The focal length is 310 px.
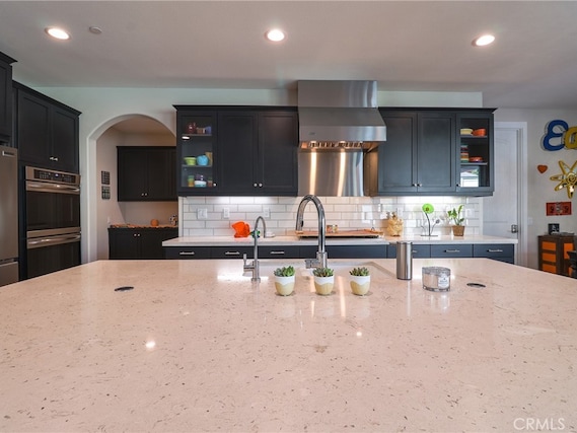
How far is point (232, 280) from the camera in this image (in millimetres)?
1394

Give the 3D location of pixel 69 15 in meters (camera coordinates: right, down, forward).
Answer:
(-1.60, -1.47, 2.28)

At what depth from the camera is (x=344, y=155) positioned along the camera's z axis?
3799mm

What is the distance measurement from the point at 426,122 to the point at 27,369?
385cm

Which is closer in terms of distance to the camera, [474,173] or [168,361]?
[168,361]

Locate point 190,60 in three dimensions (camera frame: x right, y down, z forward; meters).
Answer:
(-0.93, -1.48, 2.95)

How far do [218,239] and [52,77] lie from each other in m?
2.49

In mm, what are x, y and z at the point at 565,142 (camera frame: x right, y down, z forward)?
(3985, -1065, 4399)

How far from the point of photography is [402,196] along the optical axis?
362cm

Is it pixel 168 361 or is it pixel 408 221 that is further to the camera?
pixel 408 221

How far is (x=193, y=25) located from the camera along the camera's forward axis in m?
2.39

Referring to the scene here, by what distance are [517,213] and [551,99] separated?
1552mm

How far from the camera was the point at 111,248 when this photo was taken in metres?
5.19

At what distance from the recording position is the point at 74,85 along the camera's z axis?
3.58m

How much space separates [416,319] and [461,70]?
10.6ft

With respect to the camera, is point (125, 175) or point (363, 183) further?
point (125, 175)

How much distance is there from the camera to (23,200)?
113 inches

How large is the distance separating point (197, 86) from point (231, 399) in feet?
12.1

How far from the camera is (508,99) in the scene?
402cm

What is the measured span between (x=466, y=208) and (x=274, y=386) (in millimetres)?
4053

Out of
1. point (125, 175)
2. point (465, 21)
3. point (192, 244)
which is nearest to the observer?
point (465, 21)

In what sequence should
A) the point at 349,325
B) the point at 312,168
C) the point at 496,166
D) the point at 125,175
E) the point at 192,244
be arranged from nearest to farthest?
the point at 349,325 < the point at 192,244 < the point at 312,168 < the point at 496,166 < the point at 125,175

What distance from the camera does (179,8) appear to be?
2.19 m
